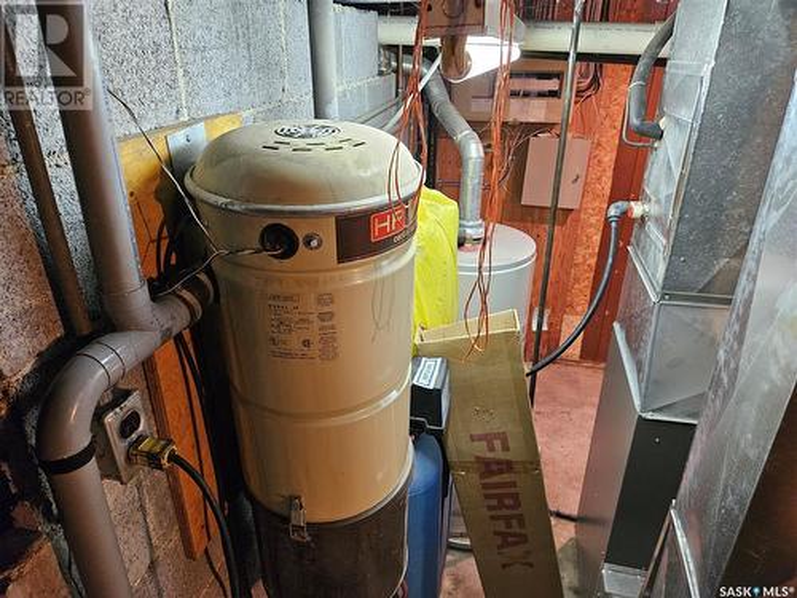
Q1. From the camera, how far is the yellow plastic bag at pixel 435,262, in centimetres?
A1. 216.0

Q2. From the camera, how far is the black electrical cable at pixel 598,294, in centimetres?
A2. 242.7

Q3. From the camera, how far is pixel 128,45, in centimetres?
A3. 136.9

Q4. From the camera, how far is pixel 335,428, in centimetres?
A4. 146.6

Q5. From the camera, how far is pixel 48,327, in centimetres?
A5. 127.4

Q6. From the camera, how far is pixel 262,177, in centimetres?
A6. 129.9

